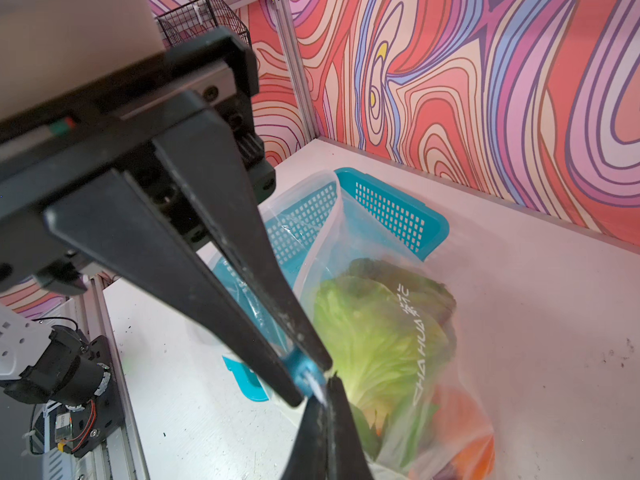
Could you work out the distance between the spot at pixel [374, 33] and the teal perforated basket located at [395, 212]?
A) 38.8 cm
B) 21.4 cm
A)
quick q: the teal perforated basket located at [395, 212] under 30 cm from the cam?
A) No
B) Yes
A)
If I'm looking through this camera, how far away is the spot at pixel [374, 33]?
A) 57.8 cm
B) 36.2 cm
A)
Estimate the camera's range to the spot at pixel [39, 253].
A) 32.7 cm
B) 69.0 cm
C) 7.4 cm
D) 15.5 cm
C)
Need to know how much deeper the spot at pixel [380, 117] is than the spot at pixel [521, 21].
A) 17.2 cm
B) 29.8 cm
B)
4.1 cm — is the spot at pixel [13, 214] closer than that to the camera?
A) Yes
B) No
B)
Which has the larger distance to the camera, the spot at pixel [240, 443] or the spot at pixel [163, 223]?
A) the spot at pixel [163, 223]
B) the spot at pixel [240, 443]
B)
